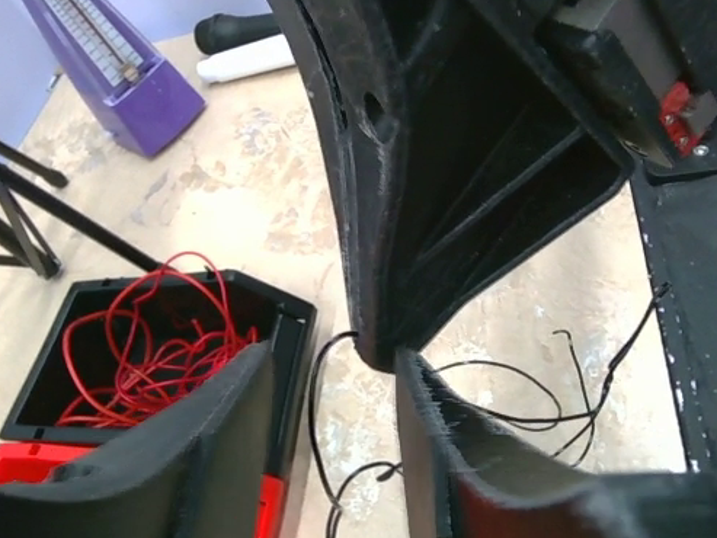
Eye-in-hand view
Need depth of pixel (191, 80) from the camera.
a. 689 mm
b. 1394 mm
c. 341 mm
a. 689 mm
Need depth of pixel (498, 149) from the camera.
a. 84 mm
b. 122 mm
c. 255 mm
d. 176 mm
b. 122 mm
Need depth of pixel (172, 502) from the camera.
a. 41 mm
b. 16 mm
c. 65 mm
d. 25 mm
c. 65 mm
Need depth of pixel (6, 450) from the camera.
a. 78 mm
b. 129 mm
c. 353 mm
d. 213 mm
c. 353 mm
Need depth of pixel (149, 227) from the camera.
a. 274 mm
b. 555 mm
b. 555 mm
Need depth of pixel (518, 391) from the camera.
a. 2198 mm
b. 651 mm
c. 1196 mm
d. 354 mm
d. 354 mm
